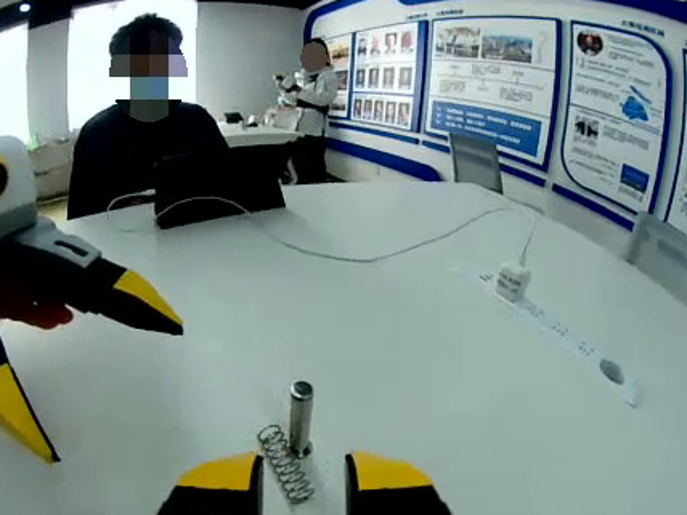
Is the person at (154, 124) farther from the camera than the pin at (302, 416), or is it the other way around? the person
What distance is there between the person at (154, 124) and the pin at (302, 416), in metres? 0.696 metres
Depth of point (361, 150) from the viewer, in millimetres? 3590 millimetres
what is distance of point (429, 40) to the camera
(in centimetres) 240.4 centimetres
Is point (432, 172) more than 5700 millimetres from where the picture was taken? no
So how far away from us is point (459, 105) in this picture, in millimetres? 2356 millimetres
